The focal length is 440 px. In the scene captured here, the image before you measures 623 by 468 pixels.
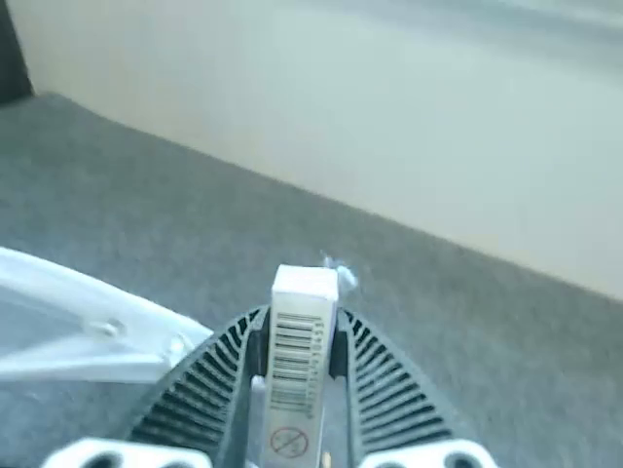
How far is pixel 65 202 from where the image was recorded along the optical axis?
1.526 feet

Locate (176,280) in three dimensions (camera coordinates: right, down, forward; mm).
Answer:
(-134, 42, 399)

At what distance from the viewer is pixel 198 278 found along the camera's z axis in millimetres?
404

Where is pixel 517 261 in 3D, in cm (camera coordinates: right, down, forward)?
(21.4, 3.0, 48.7)

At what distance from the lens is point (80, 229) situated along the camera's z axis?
436 millimetres

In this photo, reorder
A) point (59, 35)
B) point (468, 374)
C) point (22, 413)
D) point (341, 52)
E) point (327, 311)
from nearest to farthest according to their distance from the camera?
point (327, 311) → point (22, 413) → point (468, 374) → point (341, 52) → point (59, 35)

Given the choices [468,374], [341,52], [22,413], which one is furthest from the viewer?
[341,52]

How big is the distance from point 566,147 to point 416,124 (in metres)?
0.141

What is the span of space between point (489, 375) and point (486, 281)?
11.8 cm

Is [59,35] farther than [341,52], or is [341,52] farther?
[59,35]

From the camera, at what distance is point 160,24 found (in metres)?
0.524

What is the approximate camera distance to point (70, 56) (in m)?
0.610

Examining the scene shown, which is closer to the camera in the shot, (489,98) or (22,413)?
(22,413)

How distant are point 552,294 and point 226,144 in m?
0.418

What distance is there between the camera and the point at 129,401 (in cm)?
30.8

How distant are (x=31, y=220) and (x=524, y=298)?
1.630ft

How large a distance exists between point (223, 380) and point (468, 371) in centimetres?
31.2

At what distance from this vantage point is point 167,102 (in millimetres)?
576

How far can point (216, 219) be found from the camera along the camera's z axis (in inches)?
18.61

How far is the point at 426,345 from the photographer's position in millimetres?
378

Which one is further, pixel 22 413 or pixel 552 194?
pixel 552 194

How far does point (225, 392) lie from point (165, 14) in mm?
535

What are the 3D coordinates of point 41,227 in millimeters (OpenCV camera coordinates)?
(-276, -6, 431)
